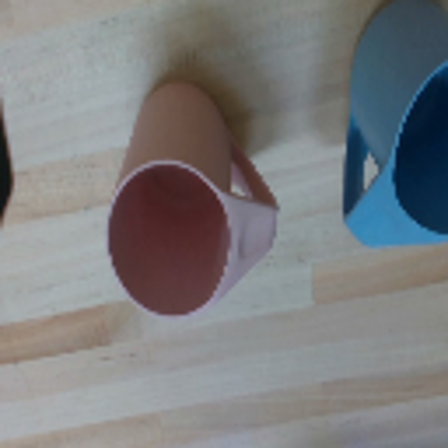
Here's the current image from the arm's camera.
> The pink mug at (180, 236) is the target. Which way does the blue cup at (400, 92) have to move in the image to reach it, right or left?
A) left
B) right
A
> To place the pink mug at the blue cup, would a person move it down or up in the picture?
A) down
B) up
B
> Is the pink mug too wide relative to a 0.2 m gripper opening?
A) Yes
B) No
B
